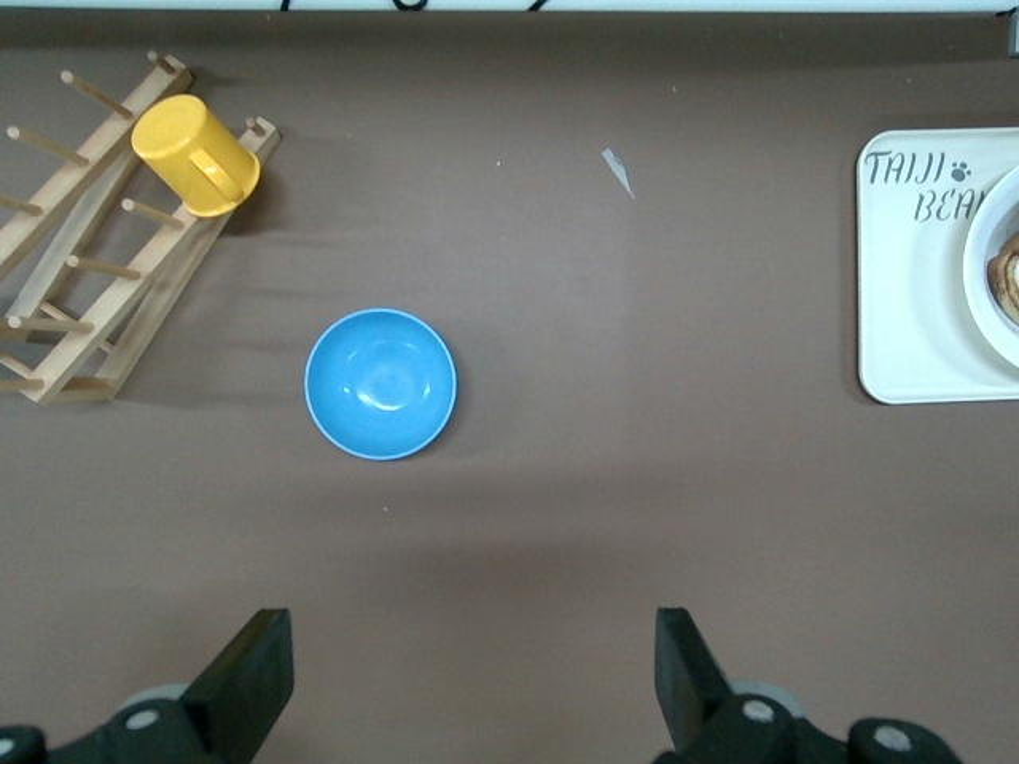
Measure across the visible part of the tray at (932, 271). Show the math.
Real size ≈ 26.6 cm
Edge pixels: (937, 131), (937, 401)
Size in pixels = 401 − 131 = 270 px
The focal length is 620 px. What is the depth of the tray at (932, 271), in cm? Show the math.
Distance = focal length × real size ÷ size in pixels = 620 × 26.6 ÷ 270 = 61.1 cm
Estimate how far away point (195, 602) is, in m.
0.60
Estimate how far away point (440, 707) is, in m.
0.61
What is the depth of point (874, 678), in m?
0.62
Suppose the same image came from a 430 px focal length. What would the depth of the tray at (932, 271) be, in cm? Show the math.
Distance = focal length × real size ÷ size in pixels = 430 × 26.6 ÷ 270 = 42.4 cm
